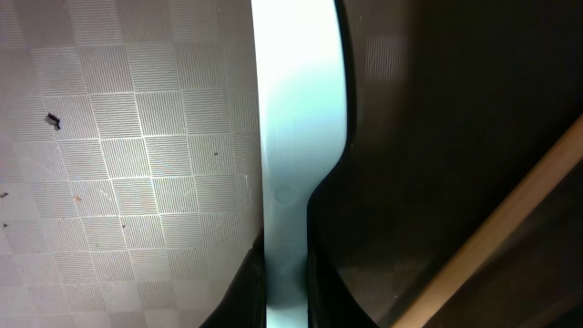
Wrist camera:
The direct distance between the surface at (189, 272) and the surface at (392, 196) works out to 7.1 centimetres.
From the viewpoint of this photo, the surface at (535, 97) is 8.3 centimetres away.
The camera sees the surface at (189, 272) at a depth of 9.8 centimetres.
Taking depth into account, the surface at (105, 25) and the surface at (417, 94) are 8.4 centimetres apart.
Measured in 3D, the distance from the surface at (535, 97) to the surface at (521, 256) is 5.2 centimetres.
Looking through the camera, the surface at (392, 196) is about 9.1 centimetres away.
